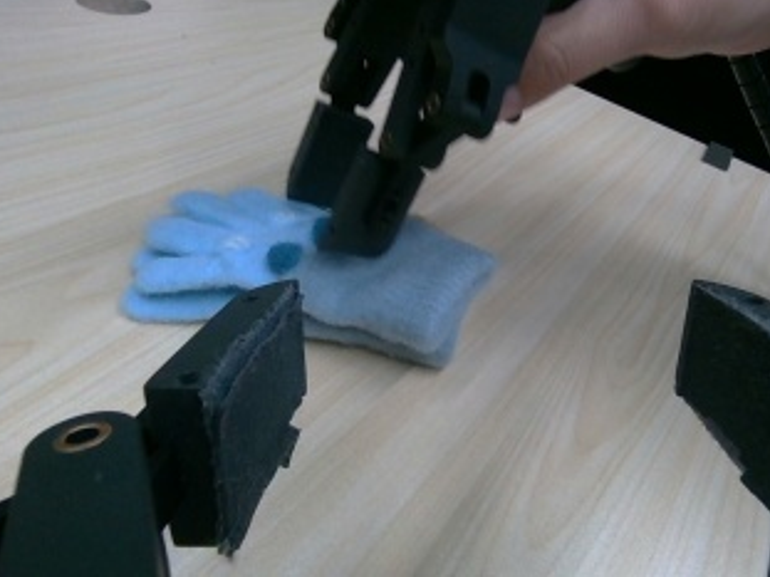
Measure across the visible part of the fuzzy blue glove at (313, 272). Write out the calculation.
True span ≈ 13.1 cm
Opposite edges: (145, 246), (471, 297)
Span in the image = √((471 − 145)² + (297 − 246)²) = 330 px
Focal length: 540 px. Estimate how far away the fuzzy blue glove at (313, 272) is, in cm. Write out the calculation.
Depth = focal length × true span ÷ span in the image = 540 × 13.1 ÷ 330 = 21.4 cm
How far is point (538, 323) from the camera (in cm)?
24.0
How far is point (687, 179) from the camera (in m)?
0.392
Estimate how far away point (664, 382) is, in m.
0.229
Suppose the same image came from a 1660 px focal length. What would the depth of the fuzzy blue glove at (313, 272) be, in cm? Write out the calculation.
Depth = focal length × true span ÷ span in the image = 1660 × 13.1 ÷ 330 = 65.9 cm
